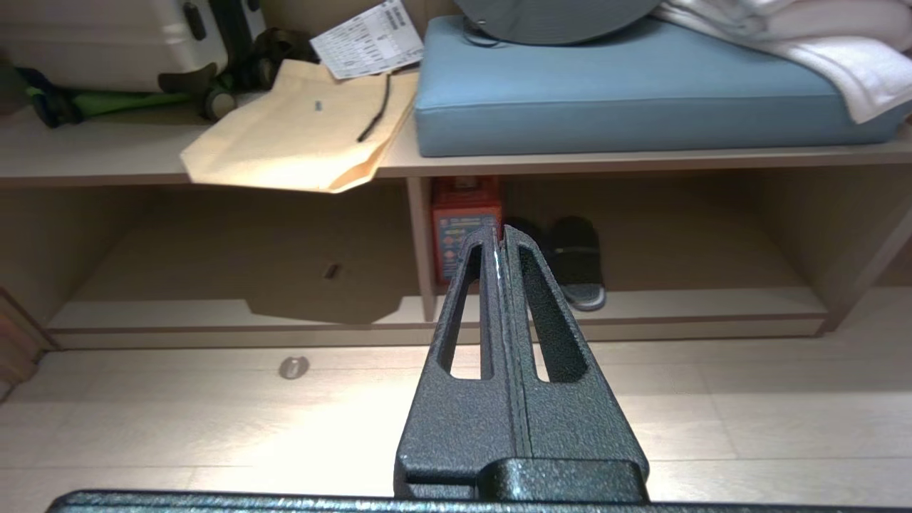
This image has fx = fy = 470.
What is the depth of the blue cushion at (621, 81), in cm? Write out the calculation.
Actual span ≈ 57.5 cm
Endpoints: (419, 87), (820, 76)
Apparent span = √((820 - 419)² + (87 - 76)²) = 401 px
Distance = focal length · actual span / apparent span = 470 · 57.5 / 401 = 67.4 cm
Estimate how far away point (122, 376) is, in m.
0.930
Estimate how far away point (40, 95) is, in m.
0.791
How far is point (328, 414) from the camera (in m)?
0.857
